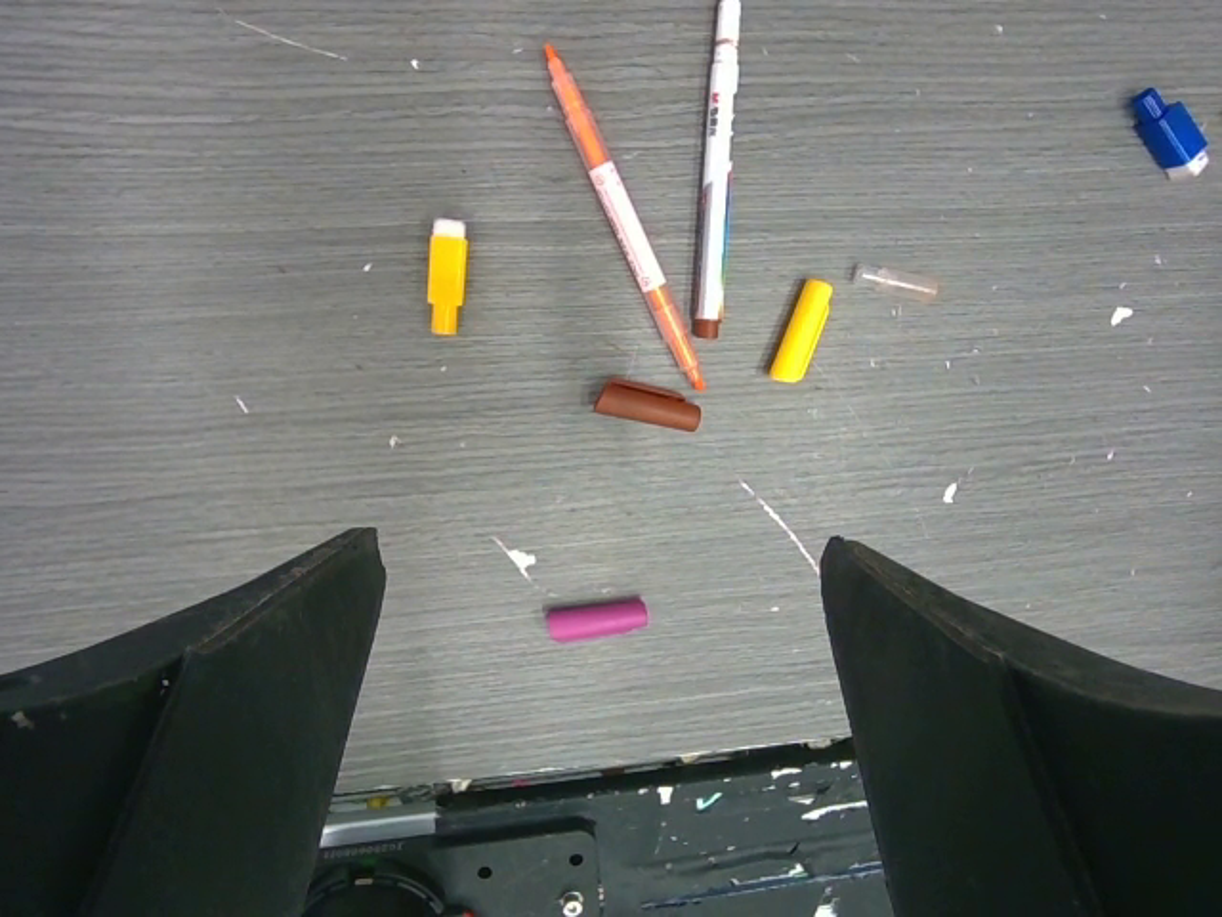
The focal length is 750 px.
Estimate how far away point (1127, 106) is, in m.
0.30
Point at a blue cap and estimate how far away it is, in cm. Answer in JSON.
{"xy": [1169, 132], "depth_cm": 29.7}
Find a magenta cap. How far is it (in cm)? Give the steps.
Position in the image: (579, 621)
Edge pixels: (549, 626), (648, 614)
Size in pixels = √((648 − 549)² + (626 − 614)²) = 100 px
Actual size ≈ 4.1 cm
Depth = focal length × actual size ÷ size in pixels = 750 × 4.1 ÷ 100 = 30.7 cm
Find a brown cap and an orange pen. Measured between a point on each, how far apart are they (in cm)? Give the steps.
Brown cap: at (625, 400), depth ≈ 28.8 cm
Orange pen: at (617, 205), depth ≈ 27.5 cm
Offset across the image ≈ 7.1 cm
Depth offset = 28.8 − 27.5 = 1.3 cm
Straight-line distance = √(offset across the image² + depth offset²) = √(7.1² + 1.3²) = 7.2 cm
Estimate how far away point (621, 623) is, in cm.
30.8
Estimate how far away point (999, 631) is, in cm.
9.3
